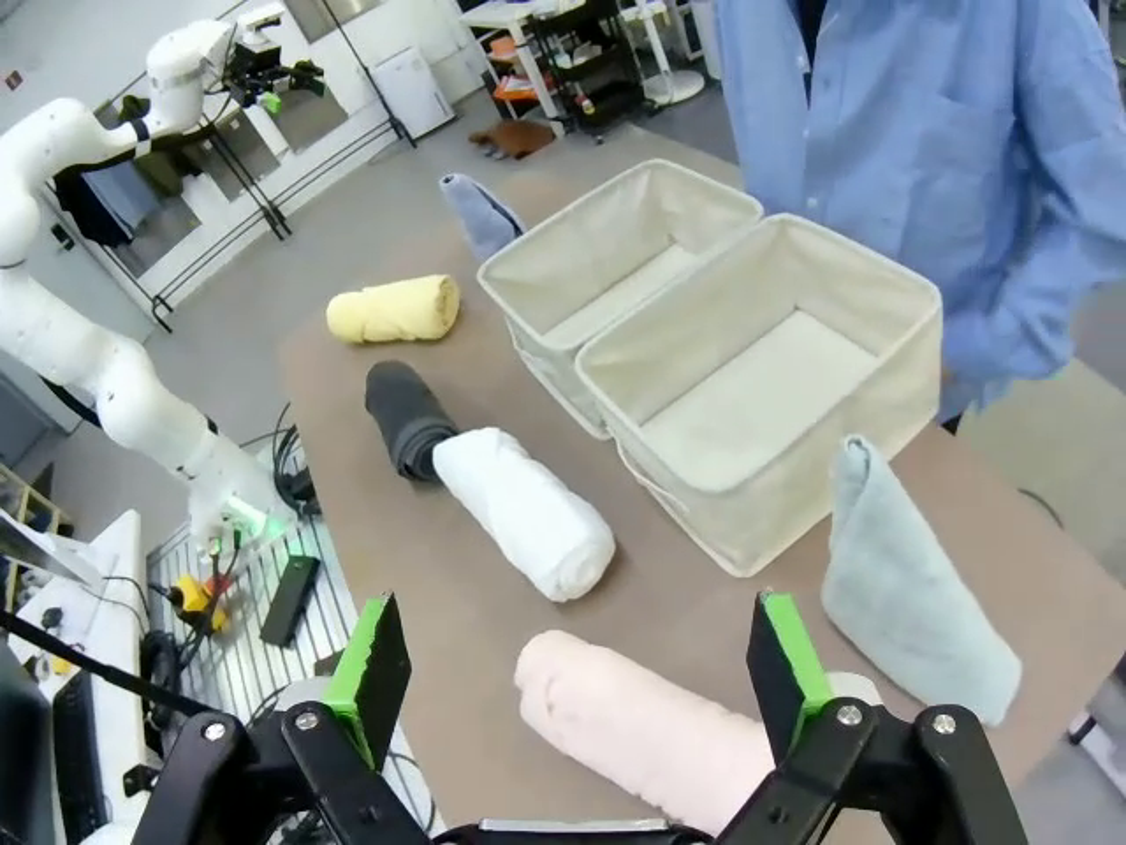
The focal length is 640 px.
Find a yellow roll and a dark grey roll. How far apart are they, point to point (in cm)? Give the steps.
Yellow roll: at (394, 308), depth ≈ 89.9 cm
Dark grey roll: at (409, 416), depth ≈ 71.8 cm
Offset in the image plane ≈ 17.7 cm
Depth offset = 89.9 - 71.8 = 18.1 cm
Total distance = sqrt(offset in the image plane^2 + depth offset^2) = sqrt(17.7^2 + 18.1^2) = 25.3 cm
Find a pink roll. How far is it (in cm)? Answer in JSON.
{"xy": [637, 727], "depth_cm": 43.1}
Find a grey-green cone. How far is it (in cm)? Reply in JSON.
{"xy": [913, 581], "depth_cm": 37.0}
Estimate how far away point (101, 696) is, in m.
0.848
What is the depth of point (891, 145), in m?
0.514
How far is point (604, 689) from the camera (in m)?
0.455
